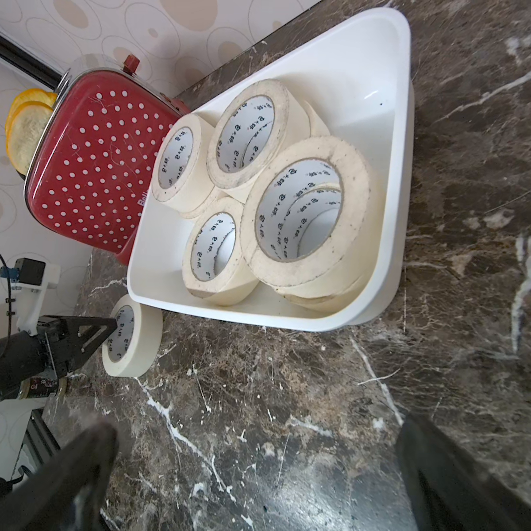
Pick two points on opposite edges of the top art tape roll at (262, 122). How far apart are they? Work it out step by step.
Real size ≈ 11.0 cm
Opposite edges: (211, 179), (292, 96)
Apparent size = √((292 − 211)² + (179 − 96)²) = 116 px
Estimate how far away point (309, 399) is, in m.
0.263
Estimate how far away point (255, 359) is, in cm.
31.4
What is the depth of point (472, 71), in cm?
24.6
